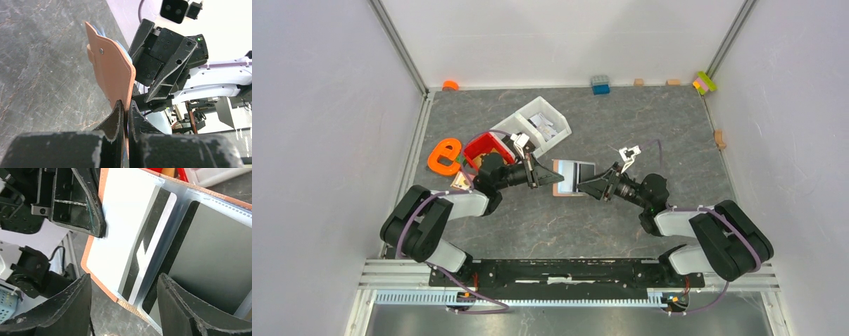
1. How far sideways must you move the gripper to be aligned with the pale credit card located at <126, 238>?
1 millimetre right
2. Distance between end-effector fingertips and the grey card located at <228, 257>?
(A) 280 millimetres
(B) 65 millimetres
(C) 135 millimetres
(B)
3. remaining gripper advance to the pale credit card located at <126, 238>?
28 millimetres
